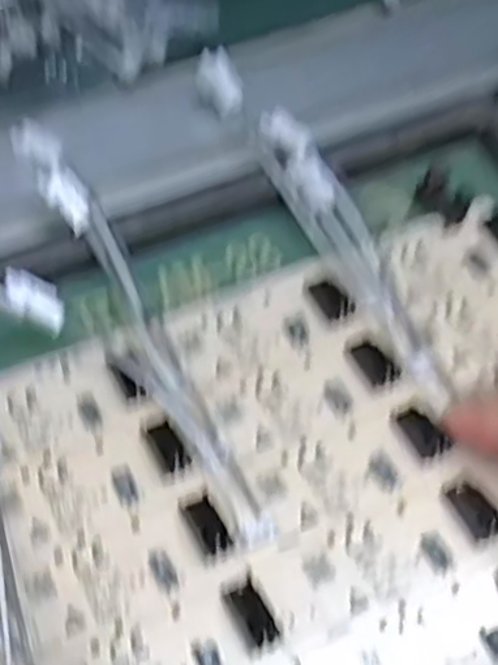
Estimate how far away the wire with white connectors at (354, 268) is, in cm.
26.1
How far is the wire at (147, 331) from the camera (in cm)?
24.5
